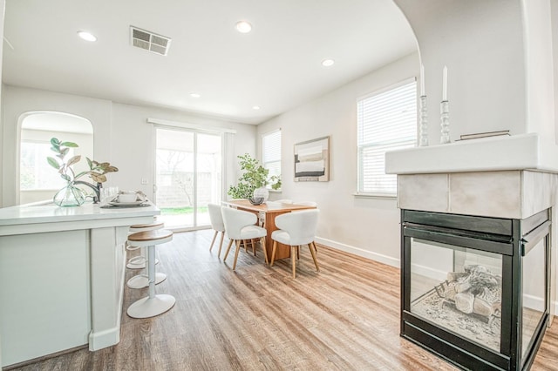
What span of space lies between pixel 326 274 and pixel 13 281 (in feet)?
8.77

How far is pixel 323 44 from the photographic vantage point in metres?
2.78

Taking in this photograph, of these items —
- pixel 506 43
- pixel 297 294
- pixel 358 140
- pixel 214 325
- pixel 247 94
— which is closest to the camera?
pixel 506 43

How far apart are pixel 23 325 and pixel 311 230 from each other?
244 cm

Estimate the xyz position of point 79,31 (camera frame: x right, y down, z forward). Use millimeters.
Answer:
(-2122, -1639, 2559)

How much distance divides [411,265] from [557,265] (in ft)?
4.58

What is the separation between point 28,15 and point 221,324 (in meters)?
3.39

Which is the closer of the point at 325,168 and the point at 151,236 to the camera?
the point at 151,236

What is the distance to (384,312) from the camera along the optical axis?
2057 mm

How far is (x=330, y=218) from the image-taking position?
164 inches

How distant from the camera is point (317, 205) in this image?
447cm

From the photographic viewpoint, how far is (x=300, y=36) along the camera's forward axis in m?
2.62

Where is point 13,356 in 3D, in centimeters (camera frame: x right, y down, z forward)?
(-162, 104, 146)

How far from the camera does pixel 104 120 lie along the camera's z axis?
465cm

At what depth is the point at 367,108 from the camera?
3.54 meters

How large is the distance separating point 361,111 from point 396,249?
203 centimetres

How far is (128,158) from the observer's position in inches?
194

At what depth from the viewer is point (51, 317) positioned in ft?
5.07

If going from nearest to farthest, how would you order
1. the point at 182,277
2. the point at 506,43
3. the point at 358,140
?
the point at 506,43
the point at 182,277
the point at 358,140

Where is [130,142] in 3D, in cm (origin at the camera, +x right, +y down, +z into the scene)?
(-307, -89, 495)

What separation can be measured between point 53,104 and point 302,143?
4.53 metres

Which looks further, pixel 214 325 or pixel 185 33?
pixel 185 33
